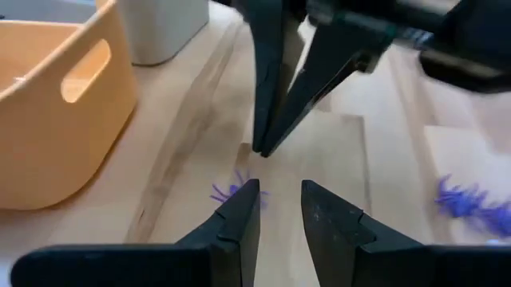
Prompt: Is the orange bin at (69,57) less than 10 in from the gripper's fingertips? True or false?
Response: True

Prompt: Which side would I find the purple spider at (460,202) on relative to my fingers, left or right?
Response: Right, judging by the image.

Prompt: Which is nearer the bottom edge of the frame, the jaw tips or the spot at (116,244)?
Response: The spot at (116,244) is nearer the bottom of the frame than the jaw tips.

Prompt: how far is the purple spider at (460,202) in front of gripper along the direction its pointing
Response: Something like 0.04 m.

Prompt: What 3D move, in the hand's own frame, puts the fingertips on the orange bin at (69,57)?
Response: It's 0.10 m left, 0.05 m up and 0.03 m forward.

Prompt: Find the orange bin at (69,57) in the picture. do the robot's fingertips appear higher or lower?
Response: The robot's fingertips are lower in the picture.

